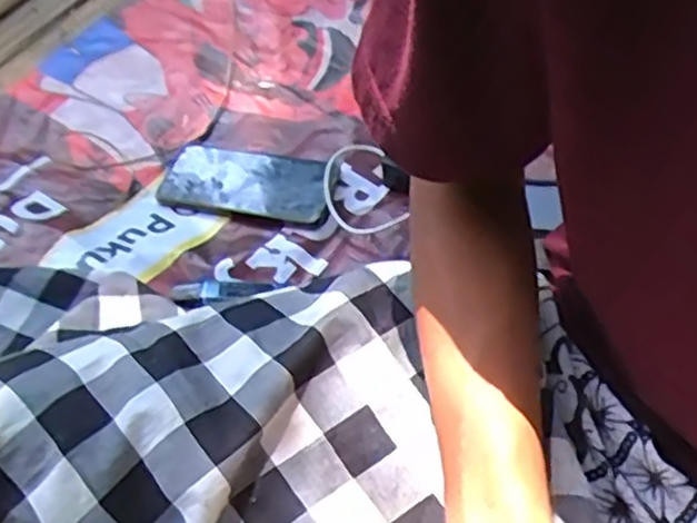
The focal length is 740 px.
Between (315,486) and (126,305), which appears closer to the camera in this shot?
(315,486)

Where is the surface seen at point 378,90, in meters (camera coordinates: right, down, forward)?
(0.014, -0.080, 0.348)

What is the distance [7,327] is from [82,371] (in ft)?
0.820

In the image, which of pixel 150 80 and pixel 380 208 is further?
pixel 150 80

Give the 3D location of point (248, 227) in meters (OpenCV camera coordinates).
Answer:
(-0.093, -0.032, 0.685)

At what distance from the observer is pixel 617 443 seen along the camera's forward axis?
39.4cm

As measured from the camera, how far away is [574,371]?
414mm

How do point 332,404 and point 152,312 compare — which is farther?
point 152,312

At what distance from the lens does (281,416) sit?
40.2cm

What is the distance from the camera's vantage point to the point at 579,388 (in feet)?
1.342

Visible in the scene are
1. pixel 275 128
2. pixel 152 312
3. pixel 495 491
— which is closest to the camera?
pixel 495 491

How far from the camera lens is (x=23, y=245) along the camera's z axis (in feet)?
2.229

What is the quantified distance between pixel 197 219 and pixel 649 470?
46.0 centimetres

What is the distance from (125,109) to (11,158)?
0.435ft

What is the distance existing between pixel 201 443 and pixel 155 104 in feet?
1.800

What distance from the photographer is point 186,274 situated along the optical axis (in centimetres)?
64.2

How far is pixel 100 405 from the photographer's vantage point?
1.298ft

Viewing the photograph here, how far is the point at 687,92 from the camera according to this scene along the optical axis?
246 mm

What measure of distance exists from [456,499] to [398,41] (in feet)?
0.688

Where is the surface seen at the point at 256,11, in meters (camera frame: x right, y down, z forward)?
(-0.115, -0.311, 0.915)

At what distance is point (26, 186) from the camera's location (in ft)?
2.425

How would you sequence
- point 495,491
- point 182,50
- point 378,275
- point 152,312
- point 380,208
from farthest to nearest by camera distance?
point 182,50 > point 380,208 > point 152,312 > point 378,275 > point 495,491
